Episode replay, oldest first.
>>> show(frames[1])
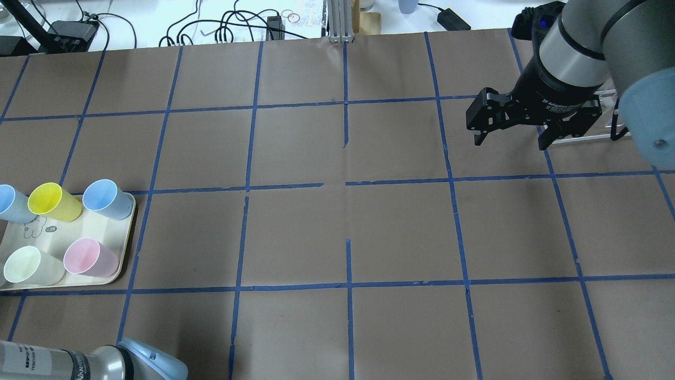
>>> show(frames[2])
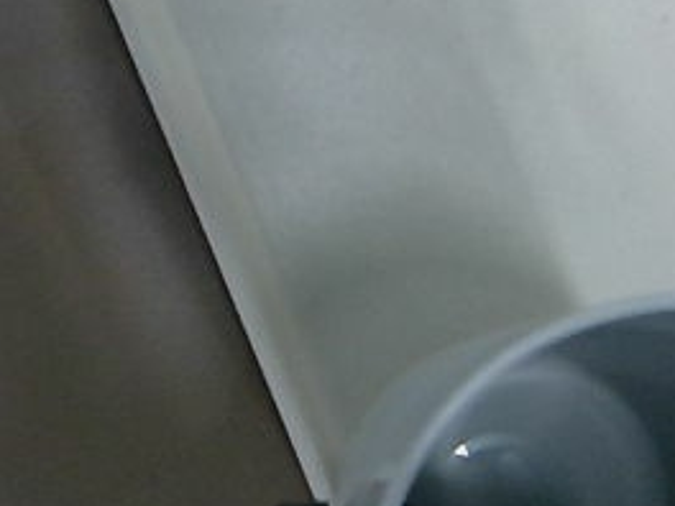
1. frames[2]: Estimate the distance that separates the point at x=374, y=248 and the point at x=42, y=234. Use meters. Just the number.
0.057
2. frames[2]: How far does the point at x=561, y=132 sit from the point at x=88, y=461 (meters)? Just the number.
0.101
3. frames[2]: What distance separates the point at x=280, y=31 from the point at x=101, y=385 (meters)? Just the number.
0.068
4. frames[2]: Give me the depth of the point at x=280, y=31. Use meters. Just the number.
0.205
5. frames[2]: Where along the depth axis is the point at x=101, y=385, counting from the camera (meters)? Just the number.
0.199
